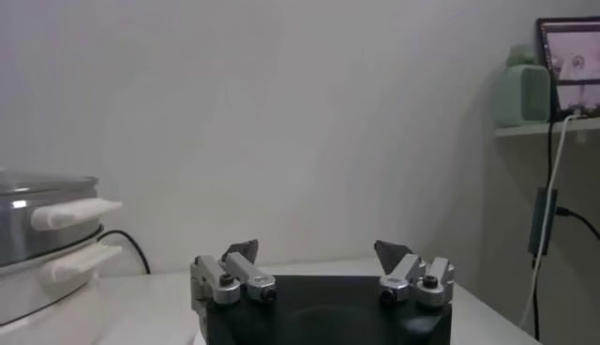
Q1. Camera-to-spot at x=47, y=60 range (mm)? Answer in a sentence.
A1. The spot at x=47, y=60 has a depth from the camera of 616 mm.

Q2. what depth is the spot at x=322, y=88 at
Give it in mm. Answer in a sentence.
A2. The spot at x=322, y=88 sits 682 mm from the camera.

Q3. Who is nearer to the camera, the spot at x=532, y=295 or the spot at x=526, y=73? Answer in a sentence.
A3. Of the two, the spot at x=532, y=295 and the spot at x=526, y=73, the one nearest the camera is the spot at x=532, y=295.

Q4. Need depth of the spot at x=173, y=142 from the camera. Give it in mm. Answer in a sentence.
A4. The spot at x=173, y=142 sits 649 mm from the camera.

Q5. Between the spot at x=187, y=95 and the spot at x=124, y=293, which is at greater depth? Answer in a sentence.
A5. Between the spot at x=124, y=293 and the spot at x=187, y=95, the one that lies farther from the camera is the spot at x=187, y=95.

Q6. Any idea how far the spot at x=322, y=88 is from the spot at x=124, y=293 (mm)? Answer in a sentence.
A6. The vector from the spot at x=322, y=88 to the spot at x=124, y=293 has a length of 566 mm.

